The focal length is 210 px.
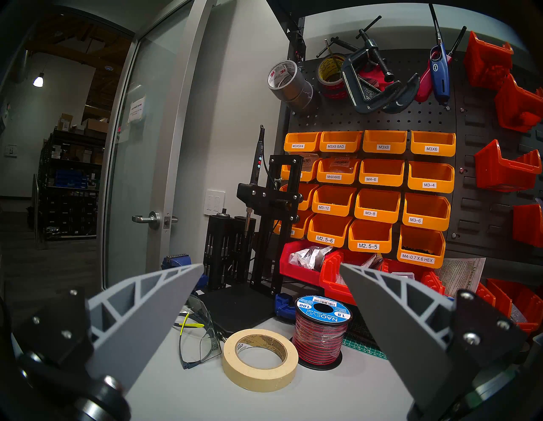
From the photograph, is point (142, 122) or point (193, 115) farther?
point (142, 122)

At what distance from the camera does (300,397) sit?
24.0 centimetres

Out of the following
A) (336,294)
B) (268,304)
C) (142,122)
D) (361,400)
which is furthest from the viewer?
(142,122)

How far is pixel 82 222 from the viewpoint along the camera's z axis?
9.808ft

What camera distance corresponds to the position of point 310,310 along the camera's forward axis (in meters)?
0.331

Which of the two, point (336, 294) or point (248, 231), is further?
point (248, 231)

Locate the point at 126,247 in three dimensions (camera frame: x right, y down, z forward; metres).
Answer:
(-0.928, 0.229, 1.232)

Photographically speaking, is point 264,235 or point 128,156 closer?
point 264,235

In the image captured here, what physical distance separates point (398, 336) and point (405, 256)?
16.19 inches

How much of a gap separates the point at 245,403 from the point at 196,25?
1.367m

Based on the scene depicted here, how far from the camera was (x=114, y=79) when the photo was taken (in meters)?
3.575

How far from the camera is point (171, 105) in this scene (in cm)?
90.4

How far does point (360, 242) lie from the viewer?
44.8 centimetres

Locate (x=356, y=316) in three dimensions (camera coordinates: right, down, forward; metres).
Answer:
(0.200, 0.243, 0.455)

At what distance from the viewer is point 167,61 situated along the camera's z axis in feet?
3.463

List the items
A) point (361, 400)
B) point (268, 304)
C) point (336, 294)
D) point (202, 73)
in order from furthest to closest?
1. point (202, 73)
2. point (268, 304)
3. point (336, 294)
4. point (361, 400)

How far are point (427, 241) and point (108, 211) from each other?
1.851 metres

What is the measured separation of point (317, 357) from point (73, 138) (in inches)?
174.99

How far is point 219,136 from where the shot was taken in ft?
3.071

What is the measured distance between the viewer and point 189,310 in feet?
1.306

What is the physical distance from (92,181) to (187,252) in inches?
135.70

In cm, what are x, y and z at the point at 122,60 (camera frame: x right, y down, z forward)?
(-287.7, -293.4, 323.2)

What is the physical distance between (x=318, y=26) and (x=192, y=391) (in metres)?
1.086
